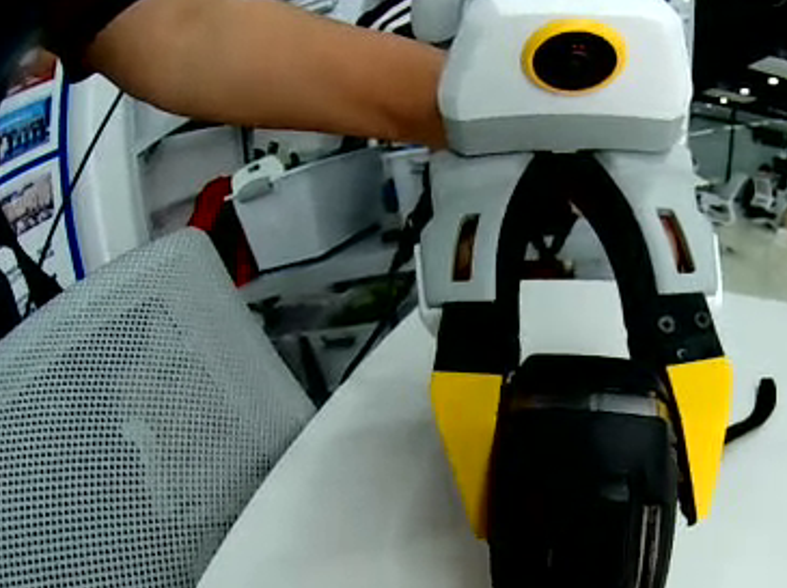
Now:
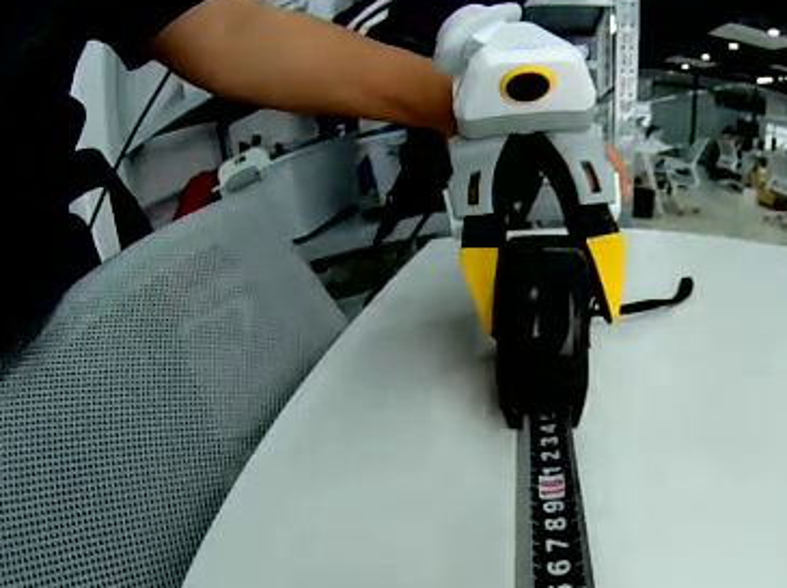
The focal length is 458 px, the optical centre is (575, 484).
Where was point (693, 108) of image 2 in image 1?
[730, 143]
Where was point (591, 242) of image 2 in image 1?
[676, 374]
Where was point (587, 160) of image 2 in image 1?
[669, 209]
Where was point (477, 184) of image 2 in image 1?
[472, 240]
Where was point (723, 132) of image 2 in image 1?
[759, 169]
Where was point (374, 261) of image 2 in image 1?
[389, 290]
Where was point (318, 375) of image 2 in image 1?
[259, 507]
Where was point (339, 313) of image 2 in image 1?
[306, 394]
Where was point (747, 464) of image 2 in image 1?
out of view
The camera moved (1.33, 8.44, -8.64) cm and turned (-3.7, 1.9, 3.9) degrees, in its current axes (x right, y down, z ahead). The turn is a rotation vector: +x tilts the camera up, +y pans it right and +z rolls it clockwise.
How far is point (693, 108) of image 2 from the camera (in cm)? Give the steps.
Match in image 1: (730, 143)
Lens distortion: too large to triangulate
Estimated depth ≈ 386.0 cm
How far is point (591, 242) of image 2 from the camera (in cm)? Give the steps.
Match in image 1: (676, 374)
Lens distortion: too large to triangulate
Estimated depth ≈ 21.5 cm
